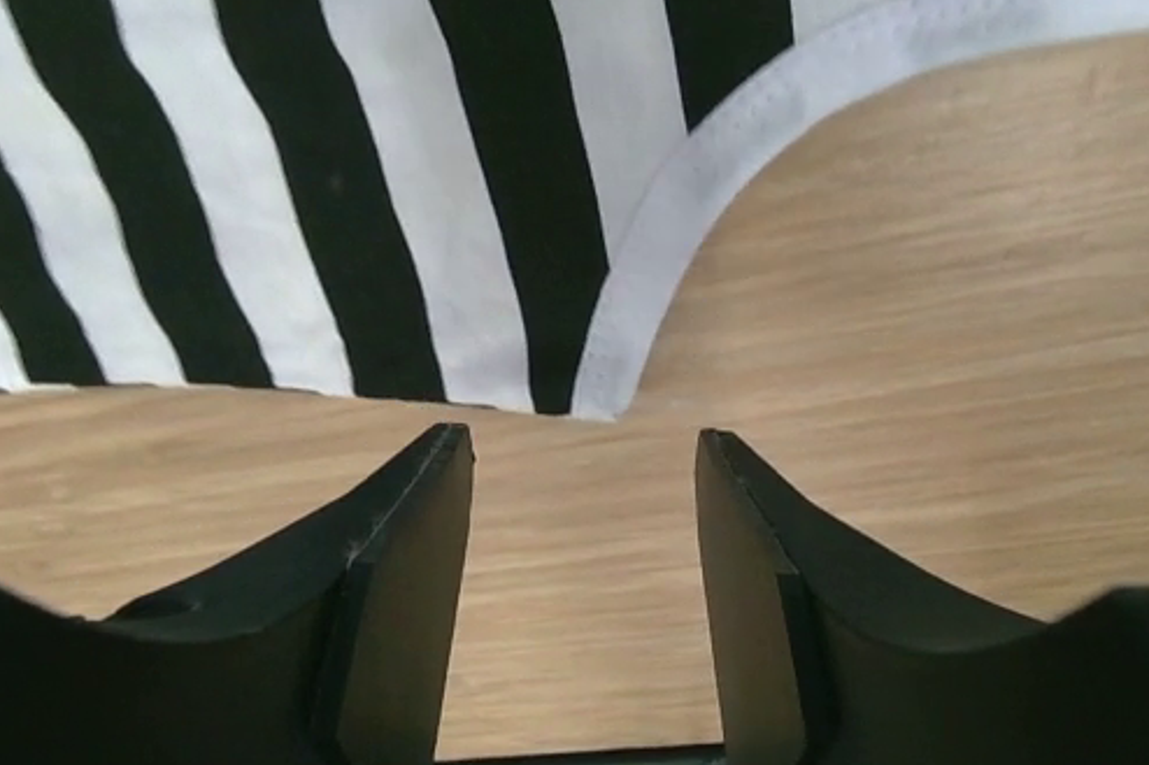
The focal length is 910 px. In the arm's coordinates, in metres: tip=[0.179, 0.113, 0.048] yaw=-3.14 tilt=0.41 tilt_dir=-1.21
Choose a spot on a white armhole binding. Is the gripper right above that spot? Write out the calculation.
White armhole binding: at (661, 231)
Going straight down, the gripper lands at: (608, 338)
Offset right in the image ≈ 0.009 m
Offset up in the image ≈ 0.023 m
Image right, in the arm's axes = (cos(yaw), sin(yaw)) = (cos(-3.14), sin(-3.14)) = (-1.000, -0.002)
Image up, in the arm's axes = (-sin(yaw), cos(yaw)) = (0.002, -1.000)
Move = offset right × image right + offset up × image up = 0.009 × (-1.000, -0.002) + 0.023 × (0.002, -1.000) = (-0.009, -0.023) m
Goal = tip + move = (0.179, 0.113) + (-0.009, -0.023) = (0.170, 0.090) m
Distance to move = √((-0.009)² + (-0.023)²) = 0.025 m
Lined up (within 0.02 m)? 0.025 ≥ 0.02, so no
